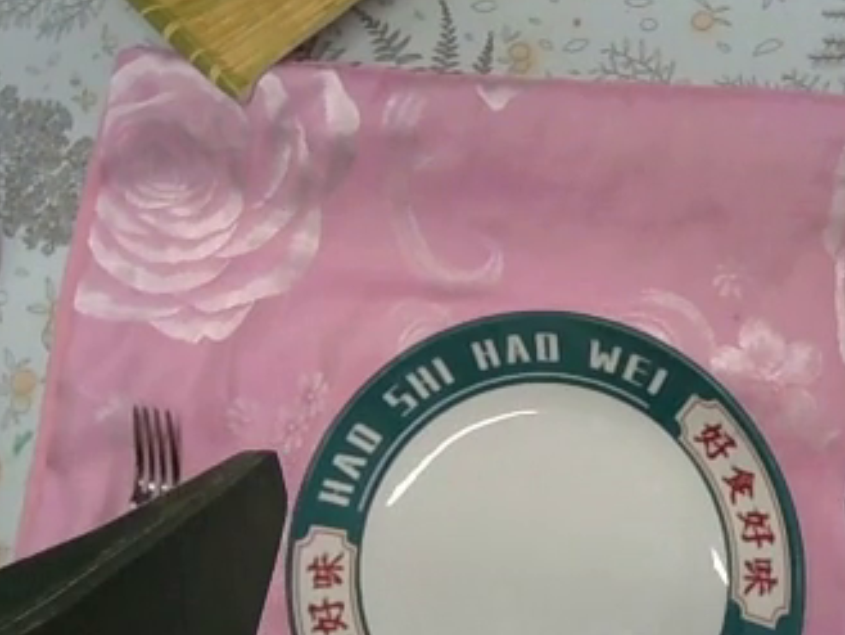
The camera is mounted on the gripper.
the plate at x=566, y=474 forward separation from the jaw tips along the approach axis (centimeters):
13.5
